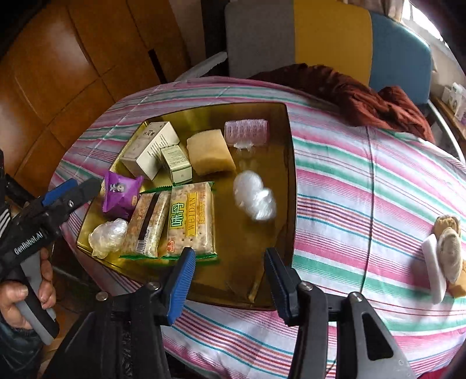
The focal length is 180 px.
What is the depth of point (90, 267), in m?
0.22
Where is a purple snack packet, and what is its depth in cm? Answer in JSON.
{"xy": [121, 191], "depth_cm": 20.9}
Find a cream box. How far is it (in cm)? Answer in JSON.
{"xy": [150, 149], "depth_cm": 25.8}
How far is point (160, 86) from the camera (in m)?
0.56
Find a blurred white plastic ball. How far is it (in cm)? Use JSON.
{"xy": [255, 195], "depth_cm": 18.8}
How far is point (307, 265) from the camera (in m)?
0.17
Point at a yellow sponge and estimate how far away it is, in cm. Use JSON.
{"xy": [210, 152], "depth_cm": 23.6}
